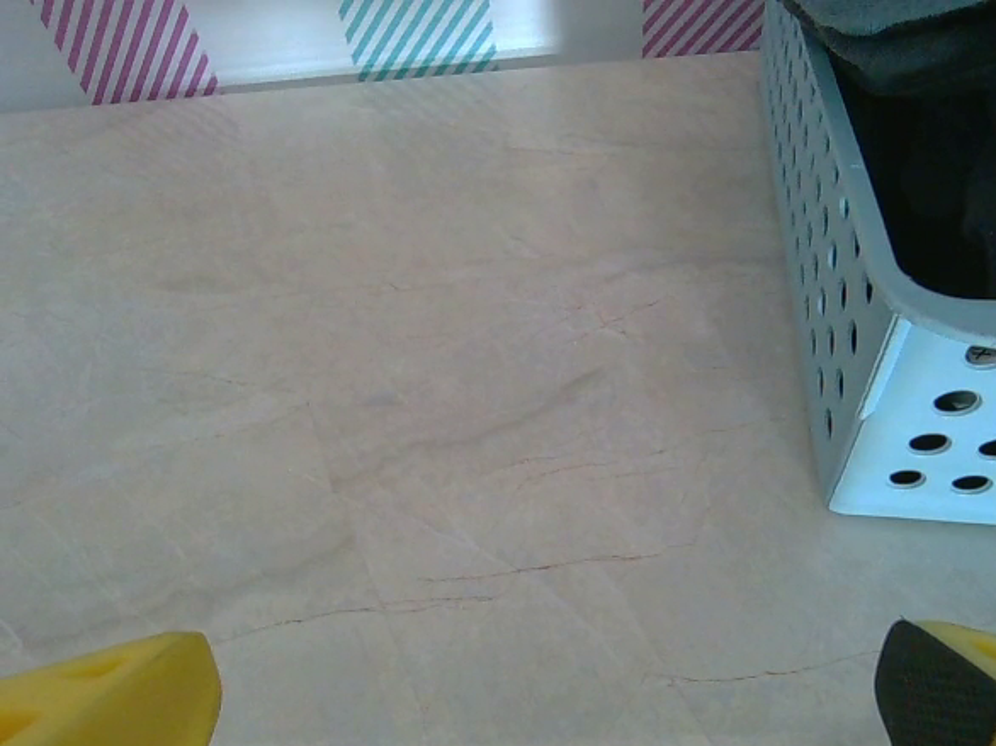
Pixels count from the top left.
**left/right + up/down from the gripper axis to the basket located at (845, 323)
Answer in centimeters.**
You'd move 7.2 cm to the right and 2.1 cm up.

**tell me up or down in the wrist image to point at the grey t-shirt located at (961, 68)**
Go up.

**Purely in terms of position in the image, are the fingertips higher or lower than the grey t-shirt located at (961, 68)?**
The fingertips are lower in the image.

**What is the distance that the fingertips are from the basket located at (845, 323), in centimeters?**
Looks like 11.3 cm.

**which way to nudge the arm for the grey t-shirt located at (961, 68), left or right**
right

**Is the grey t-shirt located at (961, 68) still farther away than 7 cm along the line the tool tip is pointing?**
Yes

